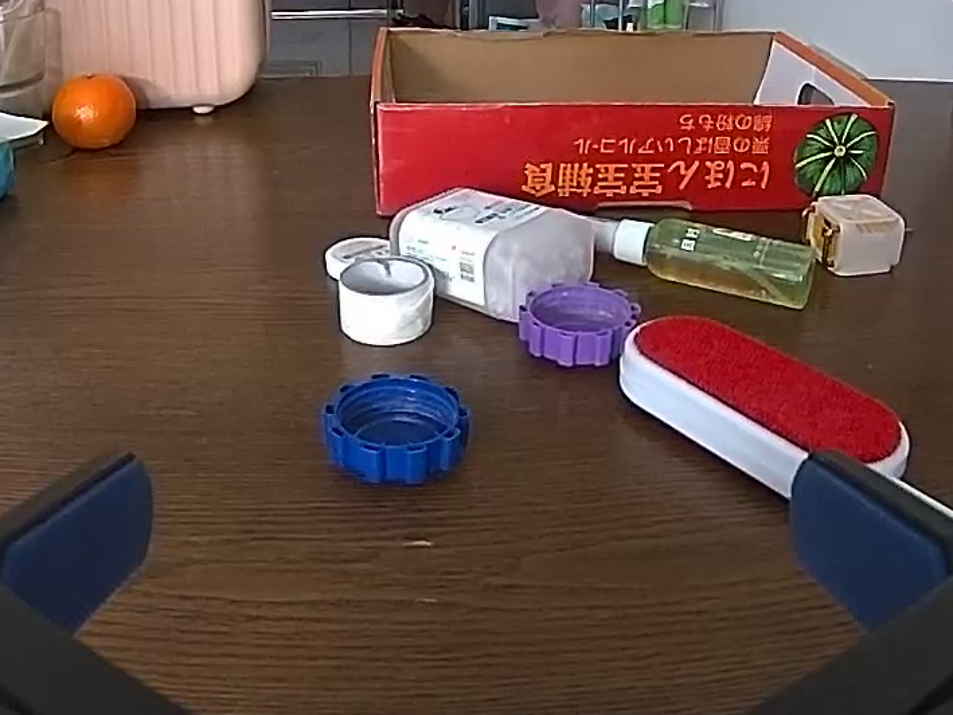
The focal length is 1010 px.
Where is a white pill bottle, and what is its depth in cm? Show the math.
Pixel: (489, 246)
Edges: (389, 231), (588, 279)
Apparent span = sqrt((588 - 389)**2 + (279 - 231)**2) = 205 px
Real span ~ 10.1 cm
Distance from the camera = focal length * real span / apparent span = 1010 * 10.1 / 205 = 49.8 cm
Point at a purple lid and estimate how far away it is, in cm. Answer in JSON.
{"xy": [577, 321], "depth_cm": 45.8}
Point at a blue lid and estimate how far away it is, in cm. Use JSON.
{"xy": [394, 428], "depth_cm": 38.8}
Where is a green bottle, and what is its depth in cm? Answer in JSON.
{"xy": [730, 254], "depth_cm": 50.0}
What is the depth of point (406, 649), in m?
0.286
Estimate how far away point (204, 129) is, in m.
0.761
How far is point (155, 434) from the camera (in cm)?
39.0
